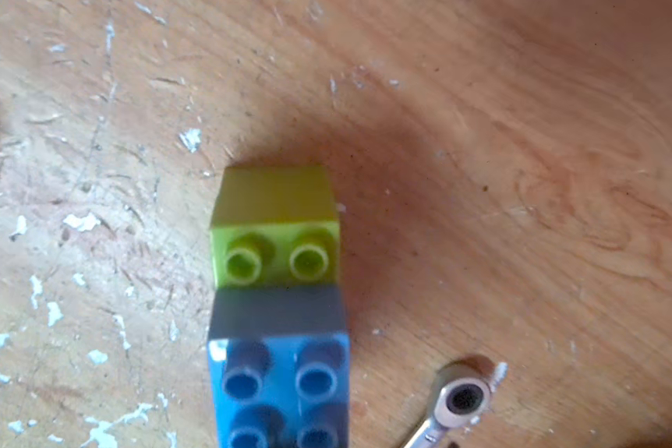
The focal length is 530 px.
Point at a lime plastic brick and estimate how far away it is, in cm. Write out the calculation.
Pixel: (273, 231)
Edges: (210, 228), (337, 223)
Apparent size = sqrt((337 - 210)^2 + (228 - 223)^2) = 127 px
Actual size ≈ 3.0 cm
Distance = focal length * actual size / apparent size = 530 * 3.0 / 127 = 12.5 cm
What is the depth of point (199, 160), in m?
0.160
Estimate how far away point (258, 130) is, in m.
0.156
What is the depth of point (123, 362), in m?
0.188
